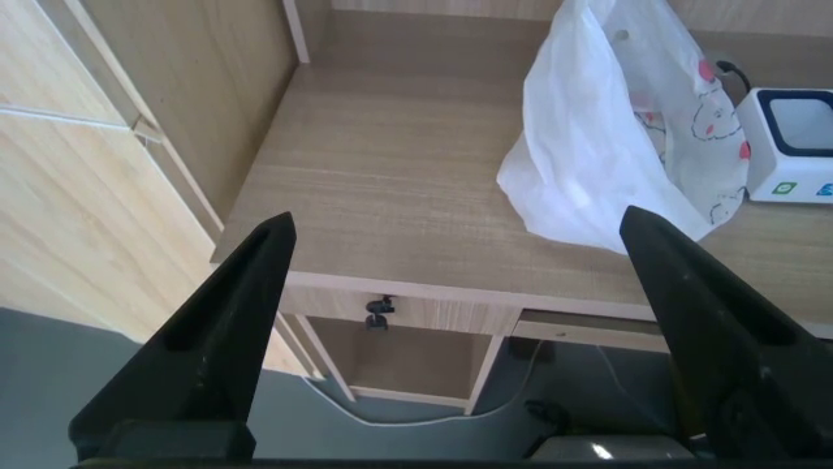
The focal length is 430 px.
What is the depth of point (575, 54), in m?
0.388
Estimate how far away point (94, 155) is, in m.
0.400
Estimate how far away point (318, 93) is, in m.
0.547
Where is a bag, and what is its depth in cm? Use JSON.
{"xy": [612, 130], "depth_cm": 36.1}
